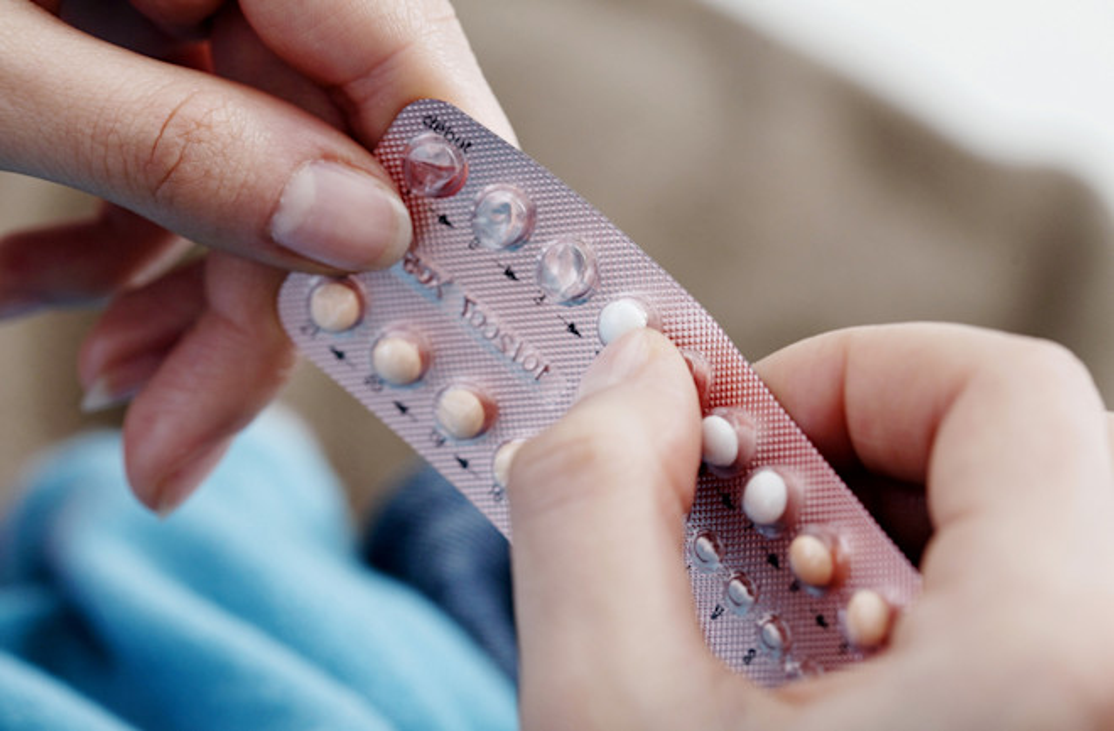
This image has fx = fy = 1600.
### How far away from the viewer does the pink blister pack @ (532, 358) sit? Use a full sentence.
The pink blister pack @ (532, 358) has a depth from the camera of 196 mm.

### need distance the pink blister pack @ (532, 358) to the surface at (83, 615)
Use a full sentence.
In the real scene, the pink blister pack @ (532, 358) and the surface at (83, 615) are separated by 107 mm, point to point.

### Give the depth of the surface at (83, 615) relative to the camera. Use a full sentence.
The distance from the camera to the surface at (83, 615) comes out to 261 mm.

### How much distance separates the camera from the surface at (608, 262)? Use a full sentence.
The z-distance from the camera to the surface at (608, 262) is 189 mm.

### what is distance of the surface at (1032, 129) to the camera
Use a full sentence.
Relative to the camera, the surface at (1032, 129) sits at a depth of 270 mm.

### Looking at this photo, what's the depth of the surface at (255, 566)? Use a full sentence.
The surface at (255, 566) is at a depth of 267 mm.

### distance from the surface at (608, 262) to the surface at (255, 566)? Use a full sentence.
The vector from the surface at (608, 262) to the surface at (255, 566) has a length of 107 mm.

